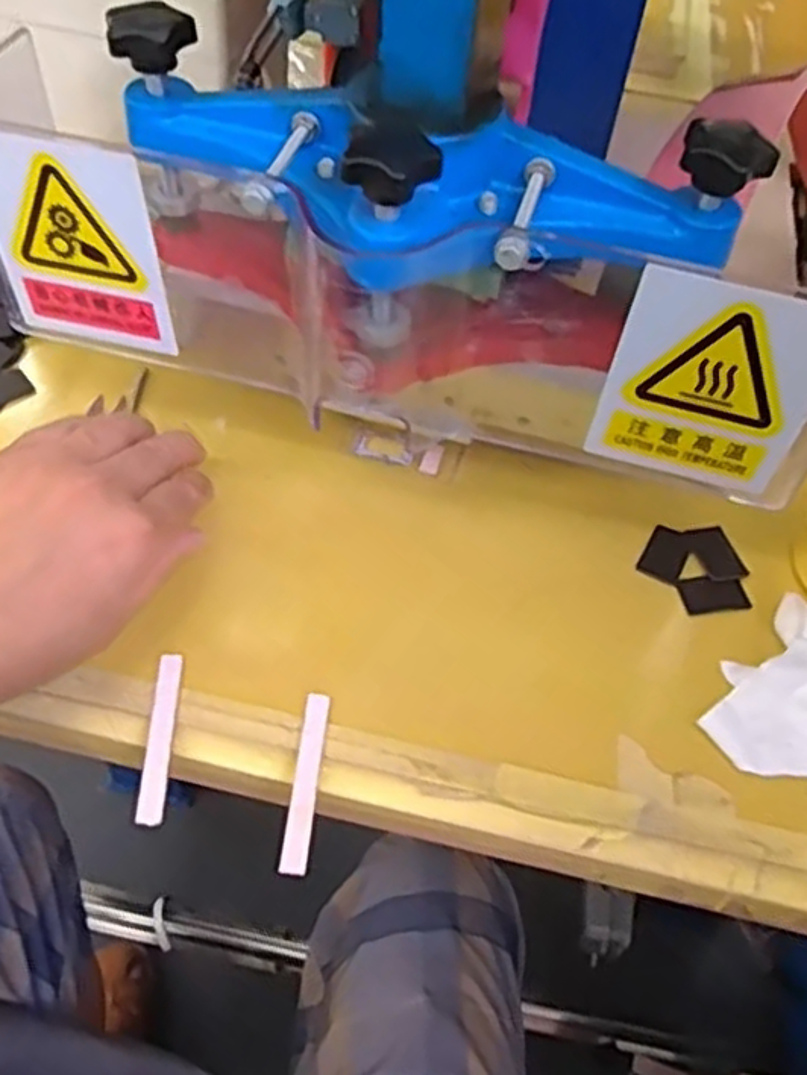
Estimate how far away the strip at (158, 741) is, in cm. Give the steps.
Edges: (170, 653), (147, 827)
Actual span ≈ 7.6 cm
Apparent span = √((170 - 147)² + (827 - 653)²) = 176 px
Focal length ≈ 900 px
Distance = focal length × actual span / apparent span = 900 × 7.6 / 176 = 38.9 cm
